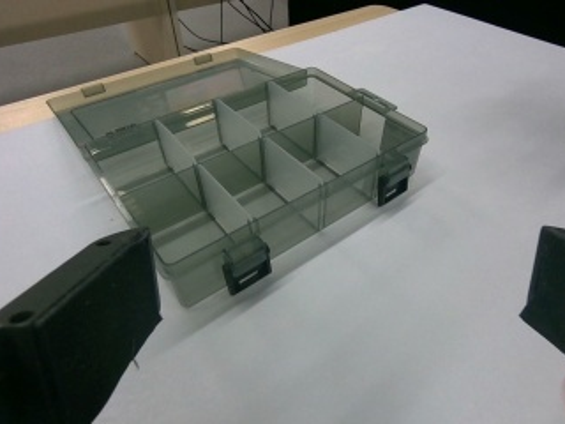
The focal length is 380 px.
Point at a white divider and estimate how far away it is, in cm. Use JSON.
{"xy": [346, 151], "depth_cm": 26.6}
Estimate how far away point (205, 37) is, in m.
2.117
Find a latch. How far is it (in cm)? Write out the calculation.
Pixel: (246, 269)
Opposite edges: (225, 274), (269, 255)
Size in the image = √((269 − 225)² + (274 − 255)²) = 48 px
Actual size ≈ 2.5 cm
Distance from the camera = focal length × actual size ÷ size in the image = 380 × 2.5 ÷ 48 = 19.8 cm
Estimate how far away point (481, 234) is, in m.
0.252
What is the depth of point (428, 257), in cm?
23.6
